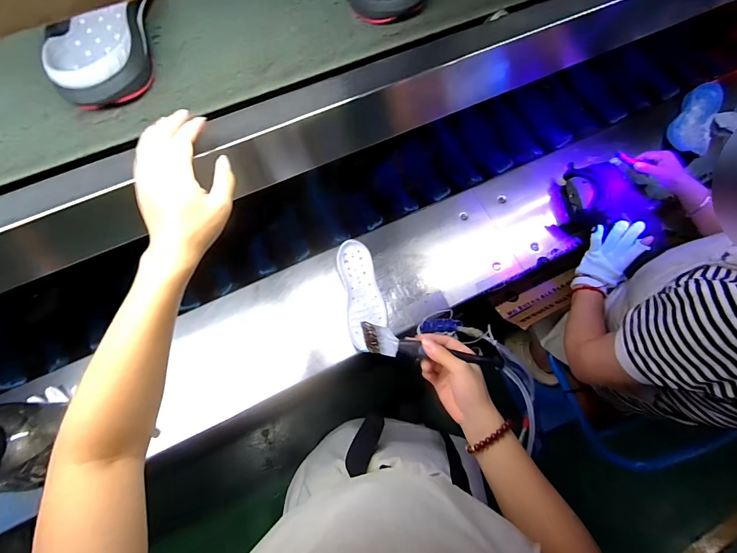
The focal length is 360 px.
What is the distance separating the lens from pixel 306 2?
471 mm

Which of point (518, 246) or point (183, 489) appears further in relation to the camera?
point (183, 489)

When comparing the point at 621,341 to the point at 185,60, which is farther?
the point at 621,341

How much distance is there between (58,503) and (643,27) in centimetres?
122.4

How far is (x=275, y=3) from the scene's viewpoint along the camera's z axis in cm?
47.1

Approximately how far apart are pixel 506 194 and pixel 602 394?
1.702ft

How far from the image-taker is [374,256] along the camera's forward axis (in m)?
0.81

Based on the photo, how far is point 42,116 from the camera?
0.40 meters

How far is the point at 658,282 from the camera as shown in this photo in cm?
61.7

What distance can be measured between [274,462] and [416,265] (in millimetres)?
884

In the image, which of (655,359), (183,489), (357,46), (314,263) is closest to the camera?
(357,46)

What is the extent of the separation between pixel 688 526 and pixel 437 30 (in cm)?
163.8

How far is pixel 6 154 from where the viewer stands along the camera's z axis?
39.0 cm

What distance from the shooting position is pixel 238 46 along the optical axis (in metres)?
0.45

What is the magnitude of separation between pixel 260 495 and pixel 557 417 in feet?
3.27

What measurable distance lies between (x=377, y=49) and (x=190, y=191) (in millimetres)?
288

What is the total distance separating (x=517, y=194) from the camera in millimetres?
864

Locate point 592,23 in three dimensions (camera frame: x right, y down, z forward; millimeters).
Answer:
(504, -569, 801)

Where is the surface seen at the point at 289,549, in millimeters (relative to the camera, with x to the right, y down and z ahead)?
(-58, 199, 259)

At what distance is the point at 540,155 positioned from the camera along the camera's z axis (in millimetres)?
945

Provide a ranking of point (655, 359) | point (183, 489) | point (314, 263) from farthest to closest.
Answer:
point (183, 489)
point (314, 263)
point (655, 359)

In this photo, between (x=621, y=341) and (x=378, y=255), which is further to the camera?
(x=378, y=255)

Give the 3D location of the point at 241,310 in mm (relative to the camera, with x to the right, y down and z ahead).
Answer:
(-273, 74, 764)
